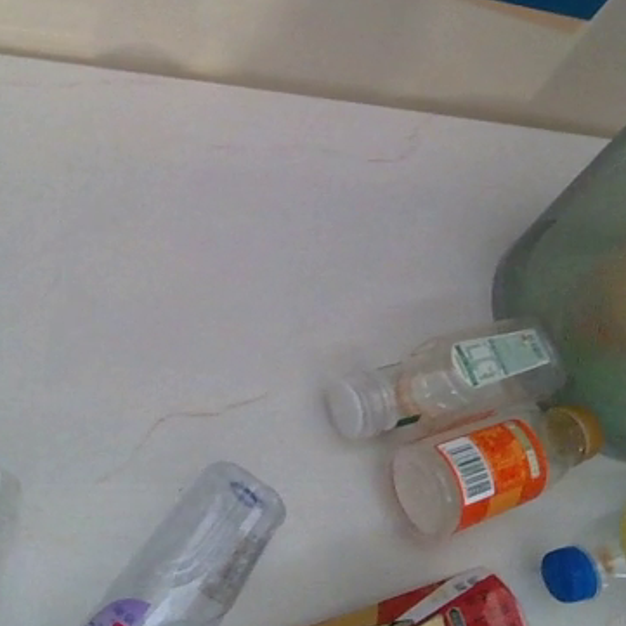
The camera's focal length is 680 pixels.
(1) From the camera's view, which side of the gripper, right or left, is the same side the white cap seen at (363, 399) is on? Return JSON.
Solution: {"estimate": "right"}
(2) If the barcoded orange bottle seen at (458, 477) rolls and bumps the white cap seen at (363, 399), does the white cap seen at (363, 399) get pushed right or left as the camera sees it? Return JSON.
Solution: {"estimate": "left"}
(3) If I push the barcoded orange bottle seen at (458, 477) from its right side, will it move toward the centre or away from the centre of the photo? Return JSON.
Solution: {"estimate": "toward the centre"}
